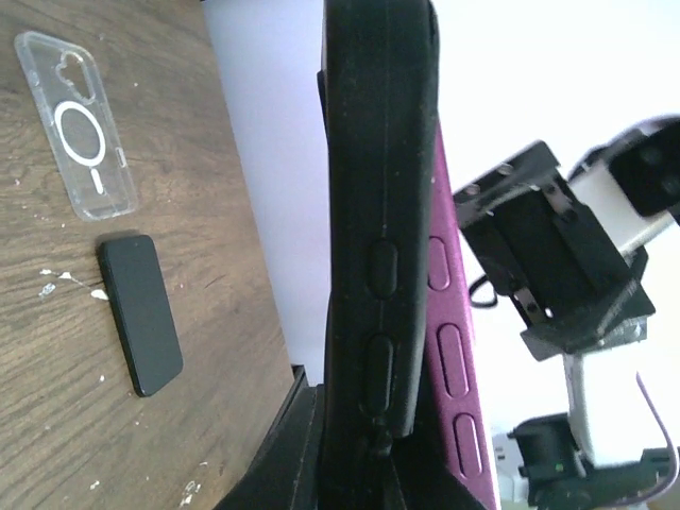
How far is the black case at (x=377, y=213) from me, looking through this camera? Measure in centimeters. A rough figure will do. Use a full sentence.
The black case at (x=377, y=213) sits 5 cm from the camera.
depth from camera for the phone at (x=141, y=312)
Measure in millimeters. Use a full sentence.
From the lens, the phone at (x=141, y=312) is about 391 mm away.
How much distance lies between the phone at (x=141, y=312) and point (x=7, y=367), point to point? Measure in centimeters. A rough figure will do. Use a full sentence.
The 3D distance between the phone at (x=141, y=312) and point (x=7, y=367) comes to 13 cm.
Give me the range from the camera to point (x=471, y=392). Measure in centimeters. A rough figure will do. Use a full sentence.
The camera sees point (x=471, y=392) at a depth of 7 cm.
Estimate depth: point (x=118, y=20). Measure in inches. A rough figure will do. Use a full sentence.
Point (x=118, y=20) has a depth from the camera of 18 in.
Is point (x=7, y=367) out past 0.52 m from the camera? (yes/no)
No.
